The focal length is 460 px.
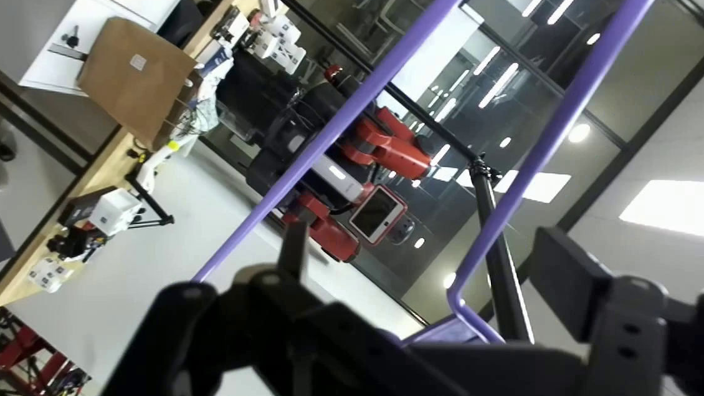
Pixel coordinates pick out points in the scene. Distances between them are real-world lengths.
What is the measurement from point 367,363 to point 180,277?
2.147 metres

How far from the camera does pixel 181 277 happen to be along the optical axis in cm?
205.5

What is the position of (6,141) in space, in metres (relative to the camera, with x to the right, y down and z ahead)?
(-1.588, -0.261, 2.050)

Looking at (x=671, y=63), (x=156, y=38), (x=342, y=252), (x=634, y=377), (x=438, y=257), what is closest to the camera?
(x=634, y=377)

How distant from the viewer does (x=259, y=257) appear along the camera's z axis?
6.934 feet

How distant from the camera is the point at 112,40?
4.159 ft

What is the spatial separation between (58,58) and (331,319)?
1.409 m

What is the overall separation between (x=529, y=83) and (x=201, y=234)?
2803 millimetres

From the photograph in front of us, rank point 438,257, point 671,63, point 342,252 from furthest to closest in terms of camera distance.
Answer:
point 438,257 > point 671,63 > point 342,252

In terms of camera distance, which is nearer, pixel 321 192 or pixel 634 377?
pixel 634 377

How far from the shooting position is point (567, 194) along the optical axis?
3.319m

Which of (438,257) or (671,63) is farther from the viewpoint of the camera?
(438,257)

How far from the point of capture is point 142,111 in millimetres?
1317

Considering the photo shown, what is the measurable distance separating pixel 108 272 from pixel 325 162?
3.729 feet

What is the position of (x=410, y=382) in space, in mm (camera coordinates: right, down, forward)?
(10, 30, 75)

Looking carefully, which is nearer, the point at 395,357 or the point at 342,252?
the point at 395,357

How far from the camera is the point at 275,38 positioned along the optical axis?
1.860 m

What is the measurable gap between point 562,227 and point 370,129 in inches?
66.98

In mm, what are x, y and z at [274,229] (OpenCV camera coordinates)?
(-402, 161, 2347)

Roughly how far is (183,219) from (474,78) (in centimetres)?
263.7

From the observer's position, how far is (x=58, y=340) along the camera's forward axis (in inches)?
81.08

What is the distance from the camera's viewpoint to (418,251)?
396.0 centimetres

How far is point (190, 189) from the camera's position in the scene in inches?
82.15
